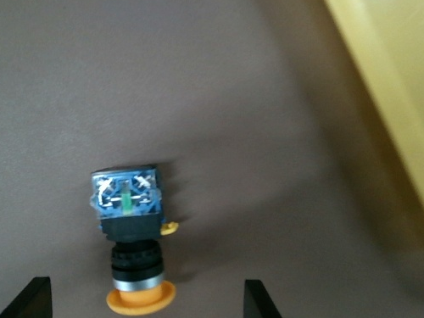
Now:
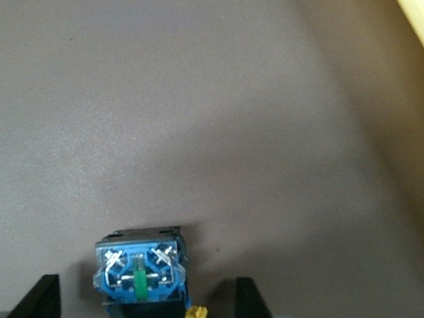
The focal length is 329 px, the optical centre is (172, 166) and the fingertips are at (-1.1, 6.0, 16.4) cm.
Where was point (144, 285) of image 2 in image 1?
[129, 204]
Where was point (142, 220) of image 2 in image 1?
[126, 160]
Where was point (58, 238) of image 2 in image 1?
[56, 176]
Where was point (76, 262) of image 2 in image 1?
[72, 194]
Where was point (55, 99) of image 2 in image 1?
[52, 59]
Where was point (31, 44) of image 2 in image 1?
[29, 10]
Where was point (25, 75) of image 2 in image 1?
[24, 37]
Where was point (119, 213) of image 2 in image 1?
[107, 154]
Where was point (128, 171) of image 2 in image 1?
[114, 120]
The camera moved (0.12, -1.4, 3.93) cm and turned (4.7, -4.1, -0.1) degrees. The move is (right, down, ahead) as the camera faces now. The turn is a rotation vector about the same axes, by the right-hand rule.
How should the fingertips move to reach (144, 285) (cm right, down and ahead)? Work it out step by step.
Match in image 1: (129, 204)
Lens distortion: small
Without the rotation = (129, 204) rotated by (-4.7, 4.1, 0.1) degrees = (152, 231)
Disparity in y = 231 - 285 = -54 px
Pixels from centre = 231 - 166 = 65 px
Depth = (focal length * move down - pixels from centre * move ahead) / disparity = (329 * (-1.4) - 65 * 3.93) / (-54) = (-460.6 - 255.45) / (-54) = -716.05 / (-54) = 13.3 cm
Right of the camera = (x - centre x) * depth / focal length = (144 - 172) * 13.3 / 329 = -1.1 cm
Down from the camera = (y - centre y) * depth / focal length = (285 - 166) * 13.3 / 329 = 4.8 cm
From the fingertips = (right, down, depth) - fingertips = (-1.1, 4.8, 13.3) - (-1.1, 6.0, 16.4) = (0.0, -1.2, -3.1) cm
Is that point where the fingertips would close? maybe
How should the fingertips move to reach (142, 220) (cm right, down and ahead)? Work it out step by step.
Match in image 1: (126, 160)
Lens distortion: small
Without the rotation = (126, 160) rotated by (-4.7, 4.1, 0.1) degrees = (150, 187)
Disparity in y = 187 - 220 = -33 px
Pixels from centre = 187 - 166 = 21 px
Depth = (focal length * move down - pixels from centre * move ahead) / disparity = (329 * (-1.4) - 21 * 3.93) / (-33) = (-460.6 - 82.53) / (-33) = -543.13 / (-33) = 16.5 cm
Right of the camera = (x - centre x) * depth / focal length = (142 - 172) * 16.5 / 329 = -1.5 cm
Down from the camera = (y - centre y) * depth / focal length = (220 - 166) * 16.5 / 329 = 2.7 cm
From the fingertips = (right, down, depth) - fingertips = (-1.5, 2.7, 16.5) - (-1.1, 6.0, 16.4) = (-0.4, -3.3, 0.1) cm
Is that point where the fingertips would close? no
